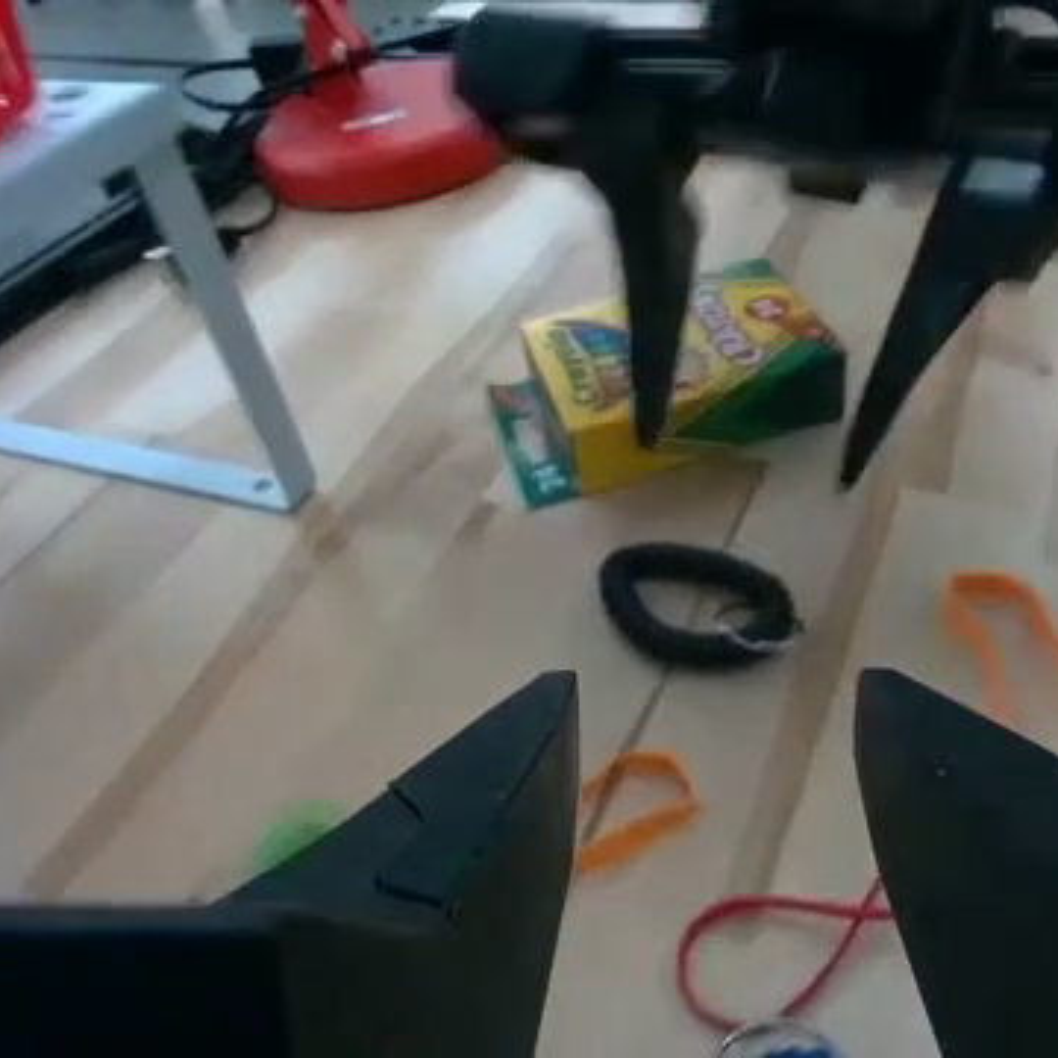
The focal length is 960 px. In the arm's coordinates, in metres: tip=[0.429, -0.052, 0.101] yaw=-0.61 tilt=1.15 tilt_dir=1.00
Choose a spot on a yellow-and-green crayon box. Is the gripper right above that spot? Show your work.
Yellow-and-green crayon box: pixel (762, 354)
Where the gripper would land: (740, 1049)
Error right in the image ~ 0.022 m
Error up in the image ~ 0.204 m
Image right, in the arm's axes = (cos(yaw), sin(yaw)) = (cos(-0.61), sin(-0.61)) = (0.820, -0.573)
Image up, in the arm's axes = (-sin(yaw), cos(yaw)) = (0.573, 0.820)
Move = error right * image right + error up * image up = 0.022 * (0.820, -0.573) + 0.204 * (0.573, 0.820) = (0.135, 0.155) m
New position = tip + move = (0.429, -0.052) + (0.135, 0.155) = (0.564, 0.103) m
Length of the move = sqrt(0.135**2 + 0.155**2) = 0.206 m
Lined up (within 0.02 m)? 0.206 >= 0.02, so no
